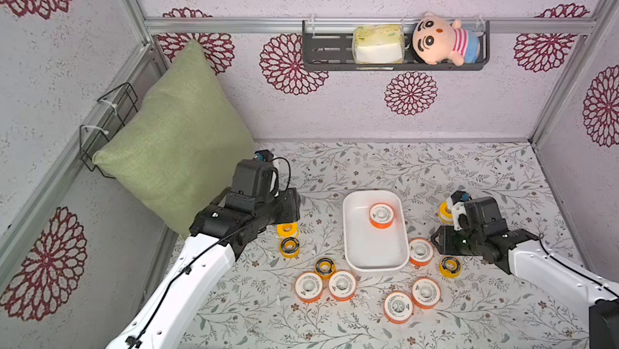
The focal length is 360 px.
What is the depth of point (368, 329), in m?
0.847
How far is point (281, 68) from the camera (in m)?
1.080
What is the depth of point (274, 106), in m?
1.183
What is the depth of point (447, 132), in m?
1.281
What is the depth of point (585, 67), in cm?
102.6
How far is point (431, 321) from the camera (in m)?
0.861
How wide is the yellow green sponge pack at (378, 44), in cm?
13.6
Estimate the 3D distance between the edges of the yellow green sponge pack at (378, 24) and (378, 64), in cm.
10.1
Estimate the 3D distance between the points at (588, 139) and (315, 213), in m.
0.807
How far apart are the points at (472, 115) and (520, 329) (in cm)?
68.2
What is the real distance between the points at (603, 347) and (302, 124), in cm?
99.8
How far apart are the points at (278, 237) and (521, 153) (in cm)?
83.8
